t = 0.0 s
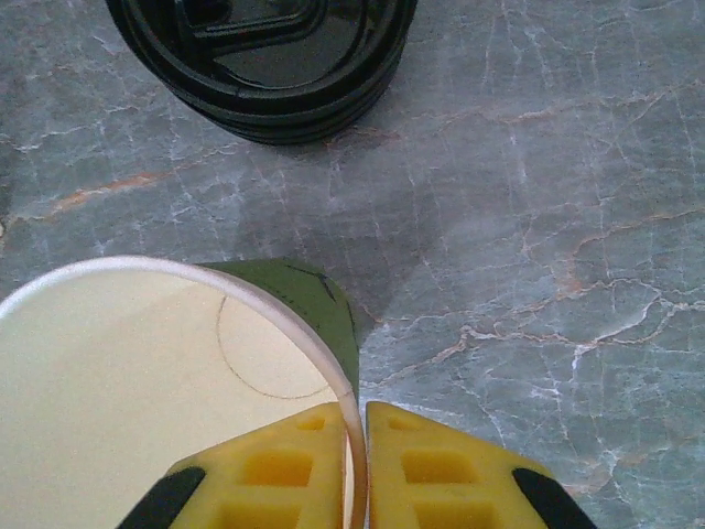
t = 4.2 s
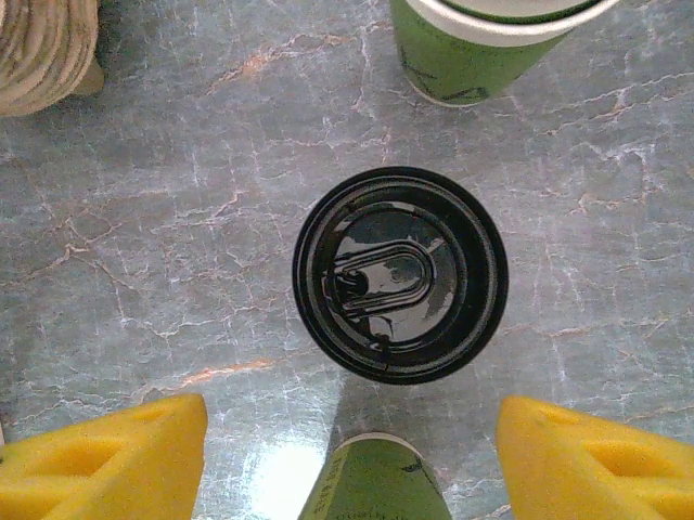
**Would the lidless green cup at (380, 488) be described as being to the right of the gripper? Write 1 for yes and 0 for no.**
1

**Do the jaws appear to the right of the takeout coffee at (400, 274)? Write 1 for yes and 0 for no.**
0

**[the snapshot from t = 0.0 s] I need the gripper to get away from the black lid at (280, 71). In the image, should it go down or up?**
down

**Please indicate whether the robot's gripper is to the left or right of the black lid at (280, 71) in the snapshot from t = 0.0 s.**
right

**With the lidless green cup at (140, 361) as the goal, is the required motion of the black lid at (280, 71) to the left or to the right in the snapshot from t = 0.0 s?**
left

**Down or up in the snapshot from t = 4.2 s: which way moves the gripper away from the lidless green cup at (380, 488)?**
up

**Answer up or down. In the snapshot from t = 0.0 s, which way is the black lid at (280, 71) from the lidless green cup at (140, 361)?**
up

